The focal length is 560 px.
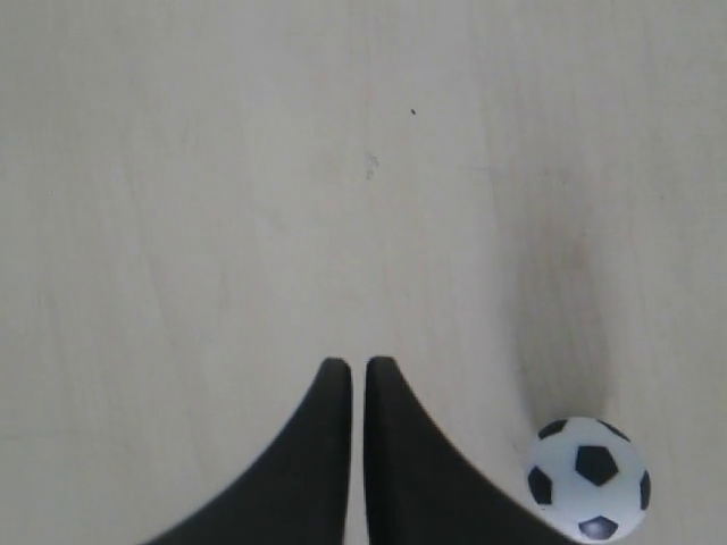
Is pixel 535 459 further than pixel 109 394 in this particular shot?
No

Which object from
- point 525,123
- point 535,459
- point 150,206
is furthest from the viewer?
point 150,206

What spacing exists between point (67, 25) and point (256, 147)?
87mm

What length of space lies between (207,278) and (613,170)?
145mm

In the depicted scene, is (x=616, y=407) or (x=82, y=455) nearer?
(x=616, y=407)

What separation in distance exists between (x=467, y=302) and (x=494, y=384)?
2.9cm

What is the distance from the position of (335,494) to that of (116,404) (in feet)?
0.554

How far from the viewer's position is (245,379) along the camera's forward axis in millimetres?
203

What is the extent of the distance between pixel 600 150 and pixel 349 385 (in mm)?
127

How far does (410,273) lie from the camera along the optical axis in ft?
0.635

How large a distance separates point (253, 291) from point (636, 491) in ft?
0.438

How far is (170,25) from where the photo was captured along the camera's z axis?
0.205m

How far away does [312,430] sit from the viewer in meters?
0.086

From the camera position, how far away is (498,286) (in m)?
0.189

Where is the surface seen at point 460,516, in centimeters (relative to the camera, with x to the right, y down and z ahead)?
(1.1, 3.0, 6.4)

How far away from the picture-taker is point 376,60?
0.637 ft

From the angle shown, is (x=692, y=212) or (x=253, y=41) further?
(x=253, y=41)

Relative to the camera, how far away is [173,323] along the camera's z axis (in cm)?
20.7

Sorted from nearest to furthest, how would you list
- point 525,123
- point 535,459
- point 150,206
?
1. point 535,459
2. point 525,123
3. point 150,206

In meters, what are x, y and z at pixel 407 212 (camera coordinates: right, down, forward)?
(0.016, -0.013, 0.193)

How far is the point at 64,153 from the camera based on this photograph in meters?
0.212

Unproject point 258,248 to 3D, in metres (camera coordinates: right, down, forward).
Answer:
(-0.037, 0.000, 0.202)

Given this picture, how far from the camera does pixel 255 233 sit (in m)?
0.202
